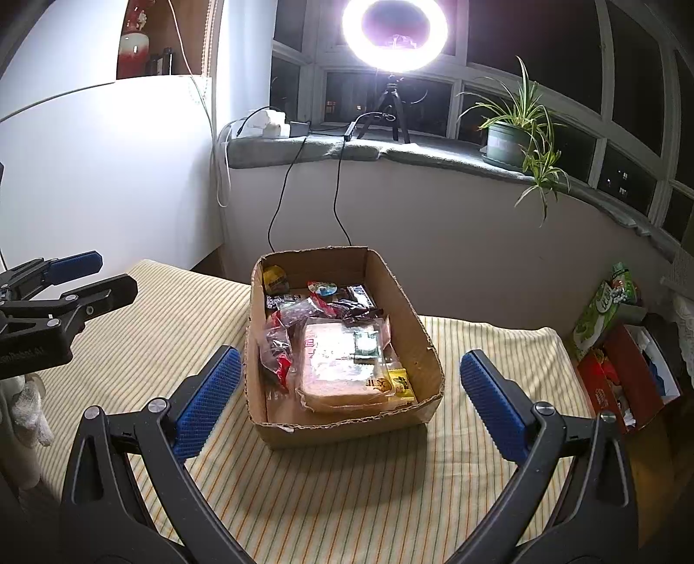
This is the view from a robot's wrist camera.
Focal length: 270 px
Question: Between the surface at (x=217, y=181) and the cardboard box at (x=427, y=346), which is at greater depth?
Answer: The surface at (x=217, y=181)

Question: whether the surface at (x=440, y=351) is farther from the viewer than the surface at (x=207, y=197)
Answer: No

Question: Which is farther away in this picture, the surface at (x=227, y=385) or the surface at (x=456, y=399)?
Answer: The surface at (x=456, y=399)

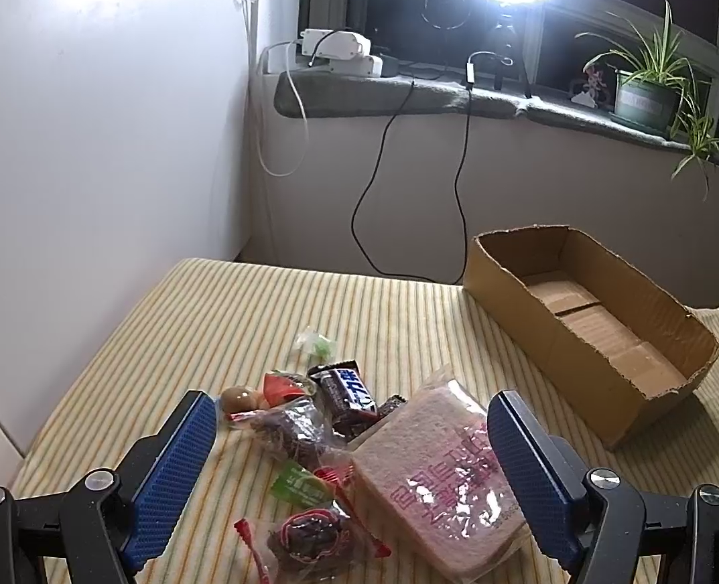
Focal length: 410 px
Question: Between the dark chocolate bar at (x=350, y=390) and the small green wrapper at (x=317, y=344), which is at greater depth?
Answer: The small green wrapper

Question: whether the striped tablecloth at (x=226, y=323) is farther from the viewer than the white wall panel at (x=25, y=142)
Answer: Yes

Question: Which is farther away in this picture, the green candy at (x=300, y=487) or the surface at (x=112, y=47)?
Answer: The surface at (x=112, y=47)

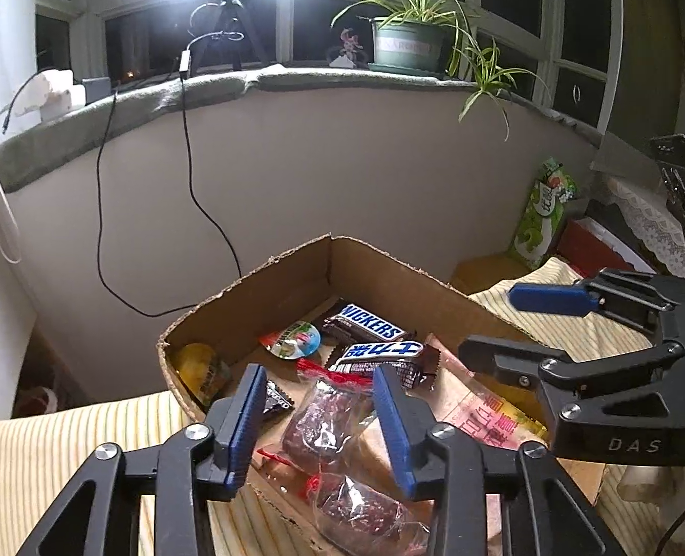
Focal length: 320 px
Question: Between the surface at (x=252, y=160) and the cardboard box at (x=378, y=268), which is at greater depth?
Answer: The surface at (x=252, y=160)

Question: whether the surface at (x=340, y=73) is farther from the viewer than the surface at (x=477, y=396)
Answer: Yes

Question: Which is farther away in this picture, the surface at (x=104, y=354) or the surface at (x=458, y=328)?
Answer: The surface at (x=104, y=354)

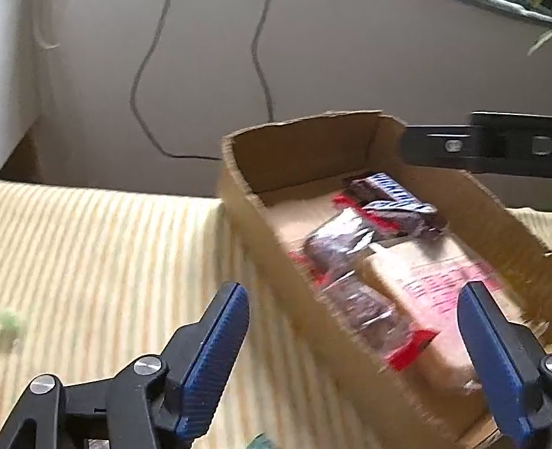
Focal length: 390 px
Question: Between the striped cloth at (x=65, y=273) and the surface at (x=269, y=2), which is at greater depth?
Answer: The surface at (x=269, y=2)

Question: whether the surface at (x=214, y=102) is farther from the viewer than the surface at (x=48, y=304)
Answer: Yes

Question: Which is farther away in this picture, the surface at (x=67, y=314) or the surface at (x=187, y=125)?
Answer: The surface at (x=187, y=125)

